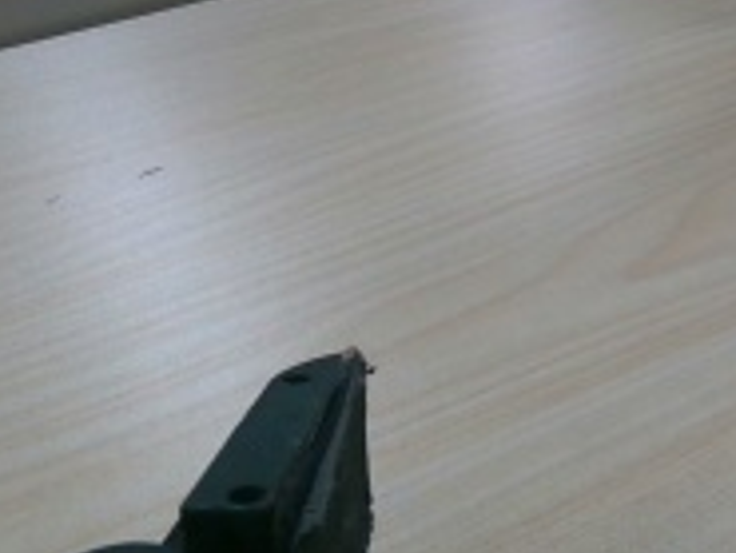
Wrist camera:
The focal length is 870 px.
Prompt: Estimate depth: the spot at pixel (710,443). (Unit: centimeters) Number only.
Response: 16.1

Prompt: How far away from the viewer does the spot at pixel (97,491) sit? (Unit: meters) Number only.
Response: 0.183

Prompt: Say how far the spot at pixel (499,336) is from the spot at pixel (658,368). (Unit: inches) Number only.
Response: 1.5

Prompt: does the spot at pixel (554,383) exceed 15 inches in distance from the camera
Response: nope

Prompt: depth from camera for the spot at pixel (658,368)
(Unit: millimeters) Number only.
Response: 183

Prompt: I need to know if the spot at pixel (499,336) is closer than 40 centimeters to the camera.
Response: yep

